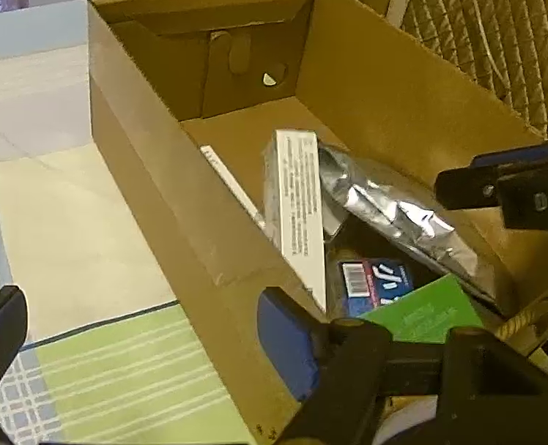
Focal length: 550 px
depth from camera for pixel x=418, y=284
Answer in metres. Around 0.347 meters.
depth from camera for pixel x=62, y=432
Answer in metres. Around 0.264 meters.
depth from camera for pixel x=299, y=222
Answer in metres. Around 0.306 meters.
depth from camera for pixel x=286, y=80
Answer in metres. Around 0.510 meters.
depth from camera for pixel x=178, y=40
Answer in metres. Around 0.408 meters.
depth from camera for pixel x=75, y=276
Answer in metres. Around 0.338 meters.
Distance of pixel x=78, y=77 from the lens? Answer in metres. It's 0.497 meters away.
